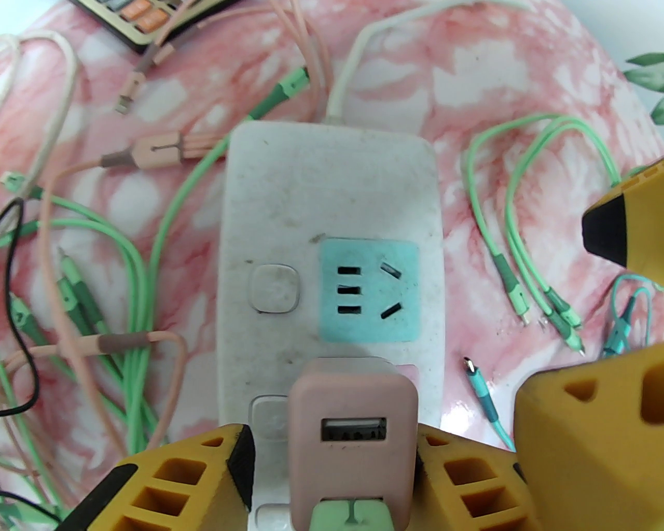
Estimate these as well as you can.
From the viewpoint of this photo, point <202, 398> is 12.8 cm away.
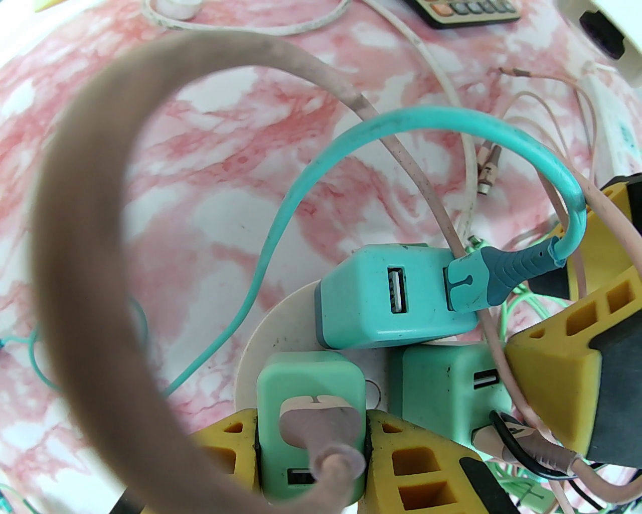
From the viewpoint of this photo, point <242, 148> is 17.6 cm away.
